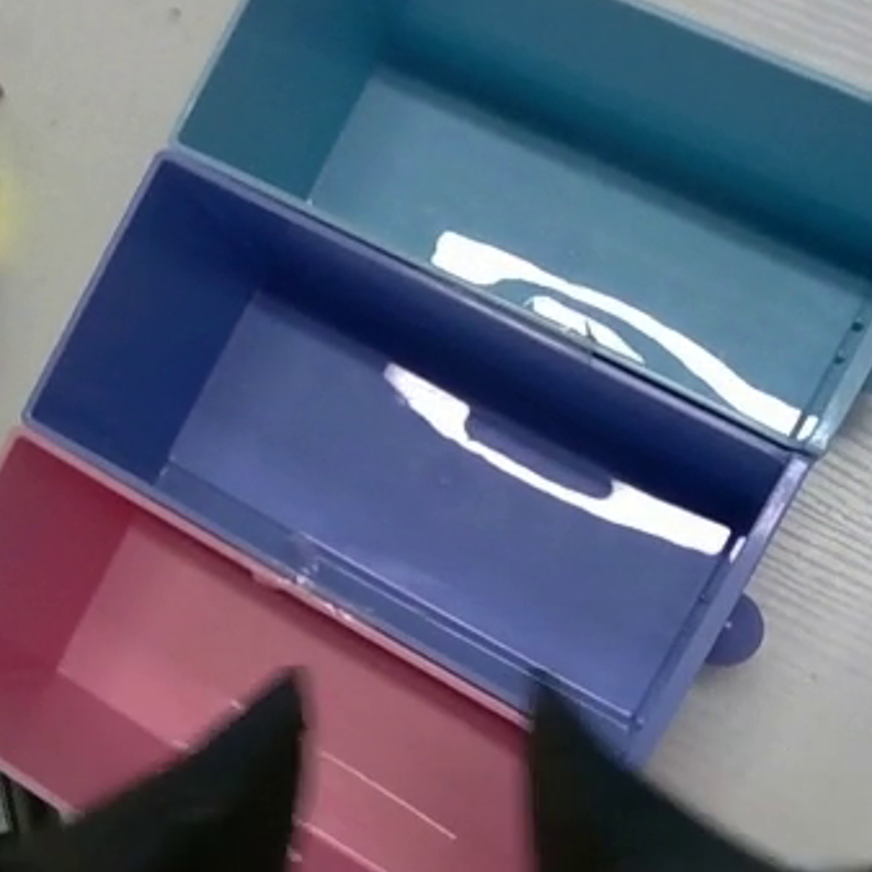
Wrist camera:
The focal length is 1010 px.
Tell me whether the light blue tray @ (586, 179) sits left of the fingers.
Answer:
nope
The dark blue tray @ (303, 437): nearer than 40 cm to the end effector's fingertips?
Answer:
yep
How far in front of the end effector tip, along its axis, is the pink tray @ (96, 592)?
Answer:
Only counting the approach direction, the pink tray @ (96, 592) is forward of the fingertip plane by 4.4 in.
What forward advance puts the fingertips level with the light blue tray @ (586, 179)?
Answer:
For the fingertips to be even with the light blue tray @ (586, 179), the arm must advance 7.4 in.
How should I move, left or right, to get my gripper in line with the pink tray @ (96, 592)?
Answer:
To grasp the pink tray @ (96, 592), the jaws have to slide left.
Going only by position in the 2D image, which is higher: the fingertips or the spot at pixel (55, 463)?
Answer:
The spot at pixel (55, 463) is higher in the 2D image.
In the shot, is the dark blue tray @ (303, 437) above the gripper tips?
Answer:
Yep.
